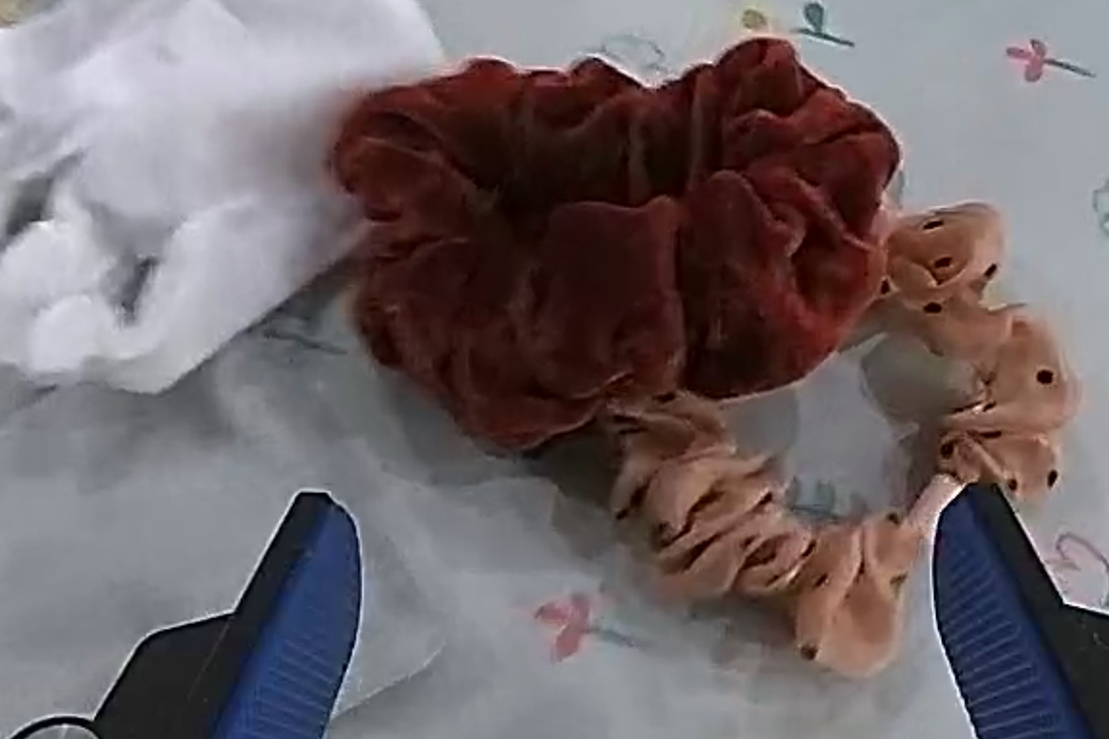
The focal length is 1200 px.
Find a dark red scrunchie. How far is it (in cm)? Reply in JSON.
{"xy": [592, 235], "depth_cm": 16.3}
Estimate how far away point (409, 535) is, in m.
0.18
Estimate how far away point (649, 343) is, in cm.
16.0
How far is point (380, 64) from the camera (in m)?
0.20
